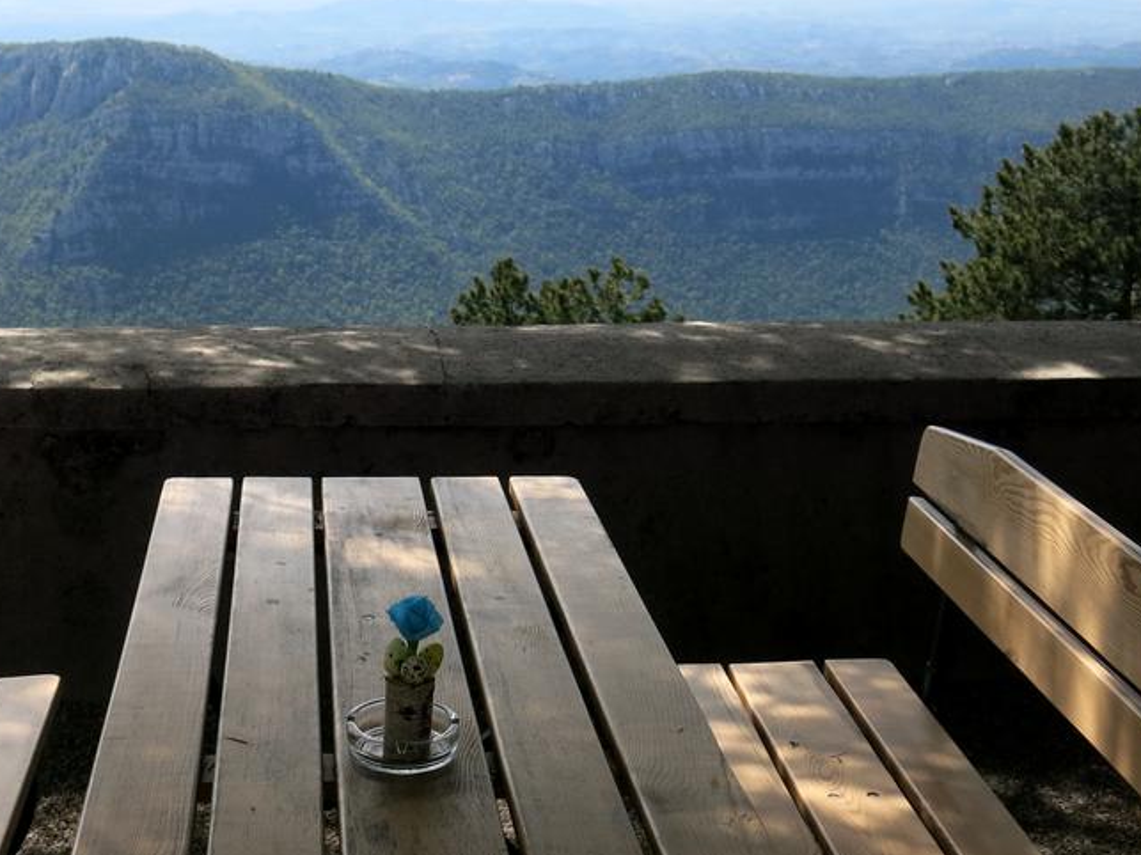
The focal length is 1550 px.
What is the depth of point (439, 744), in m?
1.607
